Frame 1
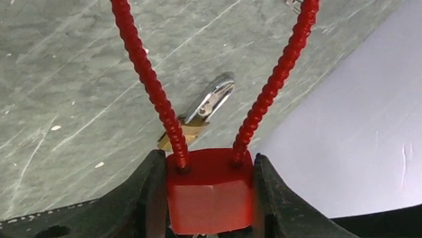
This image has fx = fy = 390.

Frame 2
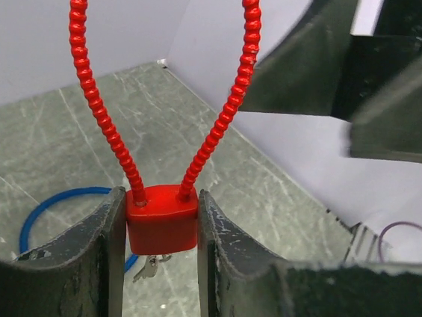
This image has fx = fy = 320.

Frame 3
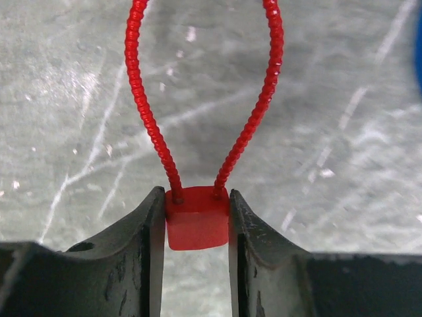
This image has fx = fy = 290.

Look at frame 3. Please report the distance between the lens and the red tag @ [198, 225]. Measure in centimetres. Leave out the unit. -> 14.4
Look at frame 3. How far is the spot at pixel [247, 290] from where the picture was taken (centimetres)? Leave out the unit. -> 8.3
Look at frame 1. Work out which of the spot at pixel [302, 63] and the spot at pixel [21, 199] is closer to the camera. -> spot at pixel [21, 199]
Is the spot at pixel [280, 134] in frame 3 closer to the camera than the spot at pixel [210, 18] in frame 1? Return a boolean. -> True
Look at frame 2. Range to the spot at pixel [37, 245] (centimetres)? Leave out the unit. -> 46.1
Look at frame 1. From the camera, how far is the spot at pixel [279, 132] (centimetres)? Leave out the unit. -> 82.9
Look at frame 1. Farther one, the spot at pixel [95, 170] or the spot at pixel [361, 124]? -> spot at pixel [361, 124]
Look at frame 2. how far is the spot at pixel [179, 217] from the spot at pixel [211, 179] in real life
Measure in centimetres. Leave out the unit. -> 58.5
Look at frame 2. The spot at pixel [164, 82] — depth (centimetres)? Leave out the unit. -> 88.6
